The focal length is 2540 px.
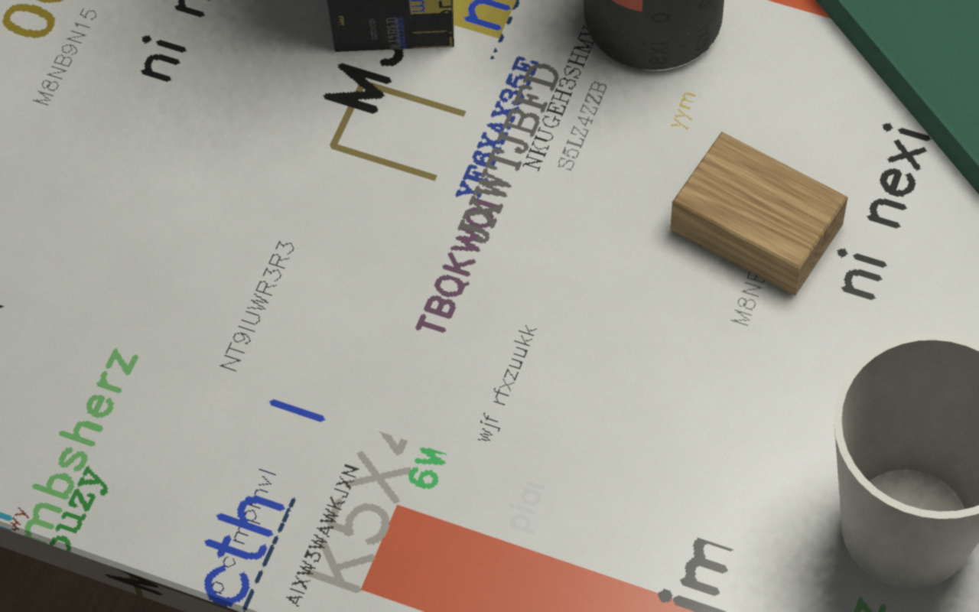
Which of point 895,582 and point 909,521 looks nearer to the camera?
point 909,521

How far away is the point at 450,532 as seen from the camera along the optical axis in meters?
1.090

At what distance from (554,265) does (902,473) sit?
18.4cm

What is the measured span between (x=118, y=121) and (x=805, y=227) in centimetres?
32.7

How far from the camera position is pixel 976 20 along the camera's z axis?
120.2cm

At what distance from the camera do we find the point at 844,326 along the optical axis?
113.1cm

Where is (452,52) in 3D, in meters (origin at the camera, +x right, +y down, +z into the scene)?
(-0.018, -0.121, 1.206)

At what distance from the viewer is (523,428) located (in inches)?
43.78

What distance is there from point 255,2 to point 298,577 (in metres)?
0.300

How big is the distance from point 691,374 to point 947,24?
22.2 cm

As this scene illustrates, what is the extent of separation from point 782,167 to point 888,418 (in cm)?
14.2

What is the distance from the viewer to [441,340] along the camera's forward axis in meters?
1.134

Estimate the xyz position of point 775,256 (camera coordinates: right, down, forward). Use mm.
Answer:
(126, -22, 1119)

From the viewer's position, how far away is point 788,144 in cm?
117.6

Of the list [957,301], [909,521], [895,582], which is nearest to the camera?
[909,521]

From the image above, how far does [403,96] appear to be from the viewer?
3.923ft

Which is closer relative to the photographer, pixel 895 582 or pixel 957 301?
pixel 895 582

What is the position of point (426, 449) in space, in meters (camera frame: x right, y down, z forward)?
(-0.028, 0.063, 1.109)

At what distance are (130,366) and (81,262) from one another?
6.0 cm

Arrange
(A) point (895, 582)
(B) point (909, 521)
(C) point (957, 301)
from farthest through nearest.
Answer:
(C) point (957, 301) → (A) point (895, 582) → (B) point (909, 521)

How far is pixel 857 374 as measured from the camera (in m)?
1.006

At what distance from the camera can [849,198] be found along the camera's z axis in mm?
1161

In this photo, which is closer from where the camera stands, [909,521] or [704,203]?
[909,521]
